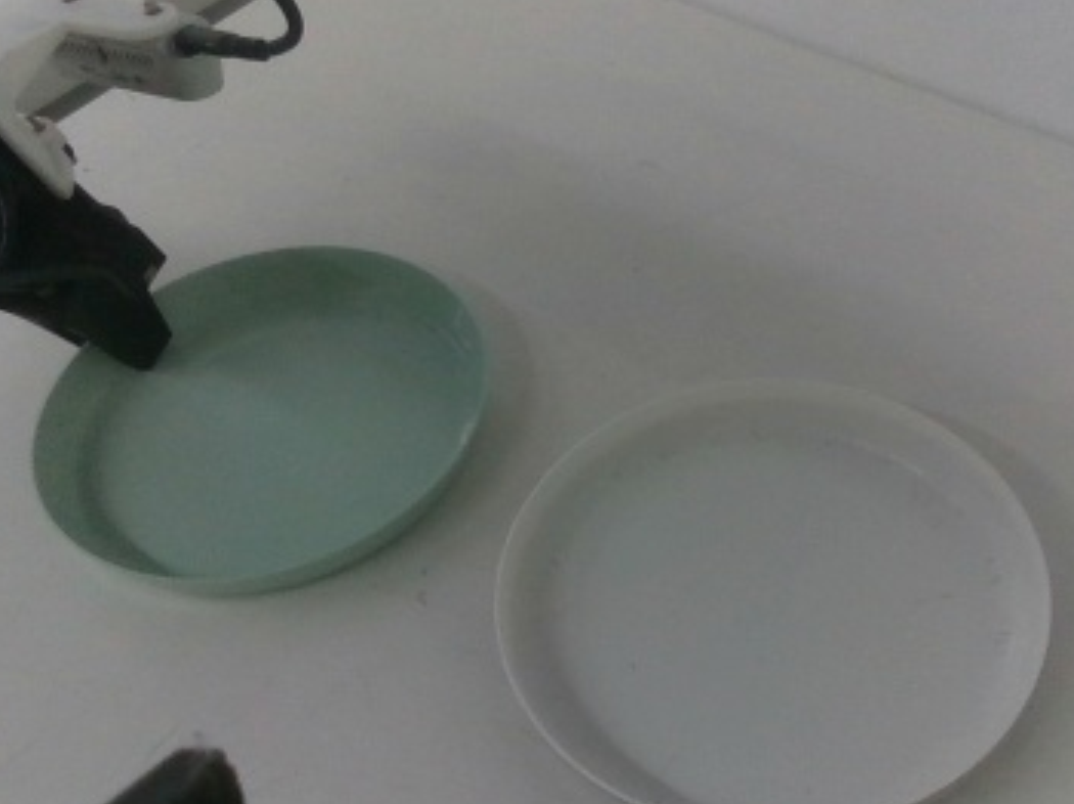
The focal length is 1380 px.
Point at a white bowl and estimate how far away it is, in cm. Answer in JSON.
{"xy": [777, 599], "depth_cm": 48.9}
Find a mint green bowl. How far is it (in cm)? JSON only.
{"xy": [280, 412], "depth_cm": 58.4}
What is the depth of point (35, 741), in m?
0.490
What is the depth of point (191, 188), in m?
0.702
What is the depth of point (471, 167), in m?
0.693
